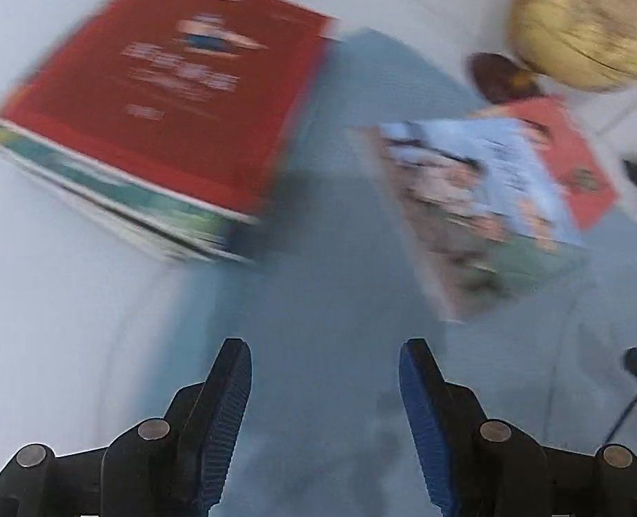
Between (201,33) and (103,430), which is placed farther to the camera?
(201,33)

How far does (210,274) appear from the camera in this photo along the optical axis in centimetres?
23.6

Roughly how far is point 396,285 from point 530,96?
1.173ft

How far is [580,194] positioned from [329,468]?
0.410m

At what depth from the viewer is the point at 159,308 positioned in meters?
0.221

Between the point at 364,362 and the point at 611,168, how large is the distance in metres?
0.545

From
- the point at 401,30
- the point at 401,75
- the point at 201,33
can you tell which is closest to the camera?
the point at 201,33

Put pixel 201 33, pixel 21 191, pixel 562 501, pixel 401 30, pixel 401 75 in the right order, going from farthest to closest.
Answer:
pixel 401 30 → pixel 401 75 → pixel 201 33 → pixel 21 191 → pixel 562 501

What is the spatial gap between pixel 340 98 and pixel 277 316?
0.638 feet

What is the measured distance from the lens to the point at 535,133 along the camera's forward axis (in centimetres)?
42.6

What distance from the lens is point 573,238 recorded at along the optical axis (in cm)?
36.9

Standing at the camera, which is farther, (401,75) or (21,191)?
(401,75)

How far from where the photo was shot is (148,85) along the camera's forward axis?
0.757ft

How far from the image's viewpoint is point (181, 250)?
0.764ft

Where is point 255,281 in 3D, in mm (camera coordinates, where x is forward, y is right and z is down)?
(244, -36, 13)

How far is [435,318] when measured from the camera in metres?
0.279

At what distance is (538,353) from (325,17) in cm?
33.4

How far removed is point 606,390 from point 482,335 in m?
0.172

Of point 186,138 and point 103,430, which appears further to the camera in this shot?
point 186,138

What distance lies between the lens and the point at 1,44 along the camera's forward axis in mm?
249

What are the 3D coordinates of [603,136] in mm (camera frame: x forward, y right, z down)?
(560, 467, -195)

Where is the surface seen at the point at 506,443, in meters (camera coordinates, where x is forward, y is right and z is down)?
(0.073, 0.037, 0.037)

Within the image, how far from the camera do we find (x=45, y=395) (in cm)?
18.0
